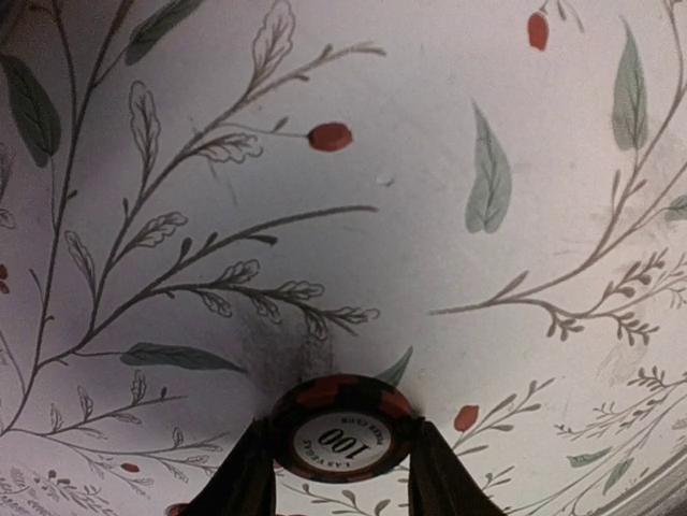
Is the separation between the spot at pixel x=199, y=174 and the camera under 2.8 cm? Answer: No
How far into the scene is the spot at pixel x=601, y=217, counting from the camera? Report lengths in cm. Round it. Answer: 7 cm
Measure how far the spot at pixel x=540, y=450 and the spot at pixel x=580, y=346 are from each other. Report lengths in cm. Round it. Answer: 5 cm
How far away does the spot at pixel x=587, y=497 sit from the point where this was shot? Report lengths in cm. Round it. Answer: 13 cm
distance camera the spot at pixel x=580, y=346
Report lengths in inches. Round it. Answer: 3 in
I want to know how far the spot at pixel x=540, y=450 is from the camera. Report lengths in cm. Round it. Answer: 11 cm
